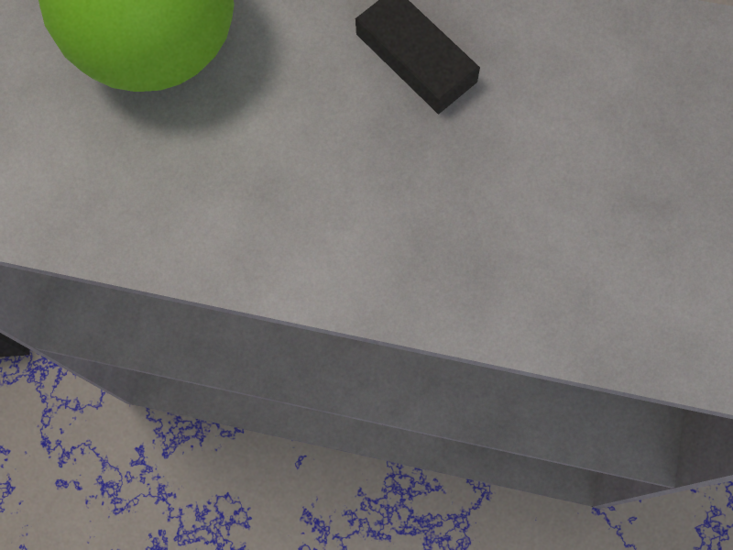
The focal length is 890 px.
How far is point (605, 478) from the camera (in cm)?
82.3
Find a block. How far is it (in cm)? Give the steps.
Location: (417, 51)
Edge pixels: (372, 6), (462, 93)
Apparent size = √((462 - 372)² + (93 - 6)²) = 125 px
Actual size ≈ 5.9 cm
Distance from the camera = focal length × actual size / apparent size = 890 × 5.9 / 125 = 42.0 cm
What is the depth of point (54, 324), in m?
0.653
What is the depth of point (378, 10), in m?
0.411
